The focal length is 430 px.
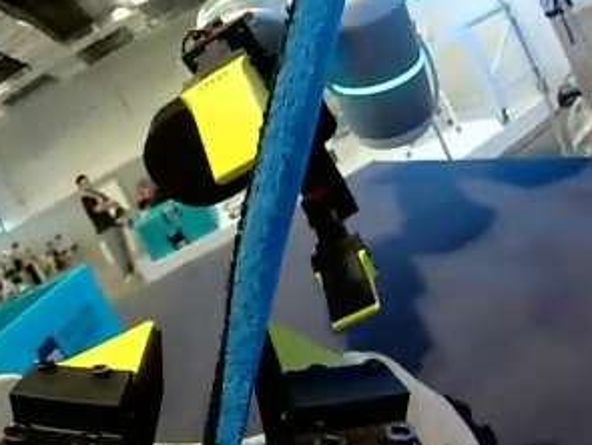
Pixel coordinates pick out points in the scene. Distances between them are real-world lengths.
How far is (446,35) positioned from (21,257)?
25.925 ft

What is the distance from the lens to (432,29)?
10.782ft

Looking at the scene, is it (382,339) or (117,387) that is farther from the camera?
(382,339)

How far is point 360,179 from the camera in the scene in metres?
0.94

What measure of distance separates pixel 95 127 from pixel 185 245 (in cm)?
661.6

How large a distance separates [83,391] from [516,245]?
14.60 inches

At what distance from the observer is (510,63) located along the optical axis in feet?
9.48

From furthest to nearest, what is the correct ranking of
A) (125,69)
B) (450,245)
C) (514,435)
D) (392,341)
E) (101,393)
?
(125,69), (450,245), (392,341), (514,435), (101,393)

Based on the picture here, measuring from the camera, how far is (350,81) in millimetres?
384

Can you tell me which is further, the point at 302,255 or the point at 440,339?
the point at 302,255

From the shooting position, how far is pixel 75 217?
6.93 meters

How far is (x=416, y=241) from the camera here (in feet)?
1.60

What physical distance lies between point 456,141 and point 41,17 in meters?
7.37

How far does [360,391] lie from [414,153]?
3699 millimetres

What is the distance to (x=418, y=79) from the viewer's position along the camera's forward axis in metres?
0.39

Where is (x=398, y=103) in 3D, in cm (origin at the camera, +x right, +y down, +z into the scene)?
(10.2, -11.1, 39.2)

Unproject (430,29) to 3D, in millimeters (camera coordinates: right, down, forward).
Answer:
(1242, -1616, 3309)

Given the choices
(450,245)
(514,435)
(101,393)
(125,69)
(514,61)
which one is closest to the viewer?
(101,393)

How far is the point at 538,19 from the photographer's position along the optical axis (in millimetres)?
2667

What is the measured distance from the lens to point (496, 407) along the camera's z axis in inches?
8.19

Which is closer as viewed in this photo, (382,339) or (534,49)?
(382,339)

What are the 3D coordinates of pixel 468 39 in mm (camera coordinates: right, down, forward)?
(1418, -1357, 2924)

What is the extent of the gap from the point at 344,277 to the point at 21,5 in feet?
26.70
